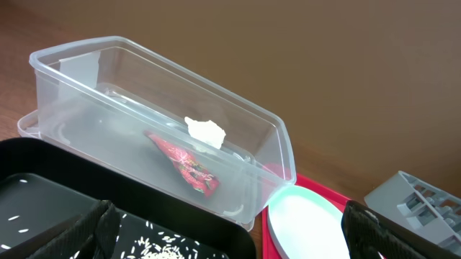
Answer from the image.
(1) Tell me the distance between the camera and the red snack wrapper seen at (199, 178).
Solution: 281 mm.
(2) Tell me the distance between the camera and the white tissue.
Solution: 377 mm.
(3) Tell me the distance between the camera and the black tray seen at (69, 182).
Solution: 245 mm.
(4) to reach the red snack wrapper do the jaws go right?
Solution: No.
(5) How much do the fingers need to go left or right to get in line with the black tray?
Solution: Left 171 mm.
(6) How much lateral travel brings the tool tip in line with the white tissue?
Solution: Left 41 mm.
